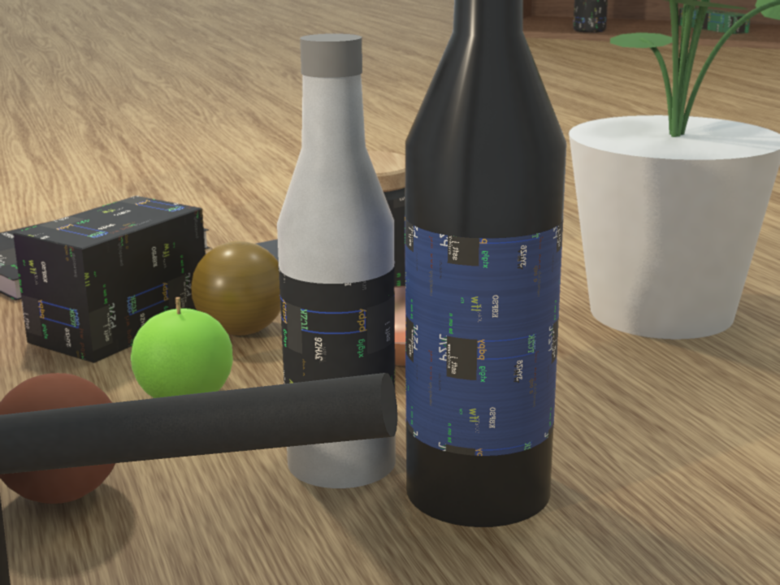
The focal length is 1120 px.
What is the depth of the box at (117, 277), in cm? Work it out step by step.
Physical size ≈ 13.3 cm
Endpoints: (23, 307), (205, 251)
Apparent size = √((205 - 23)² + (307 - 251)²) = 190 px
Distance from the camera = focal length · physical size / apparent size = 1120 · 13.3 / 190 = 78.4 cm
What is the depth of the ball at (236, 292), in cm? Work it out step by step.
Physical size ≈ 6.5 cm
Endpoints: (236, 241), (236, 335)
Apparent size = 335 - 241 = 94 px
Distance from the camera = focal length · physical size / apparent size = 1120 · 6.5 / 94 = 77.4 cm
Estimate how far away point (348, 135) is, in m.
0.547
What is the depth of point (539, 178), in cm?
50.4
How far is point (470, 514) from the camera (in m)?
0.555
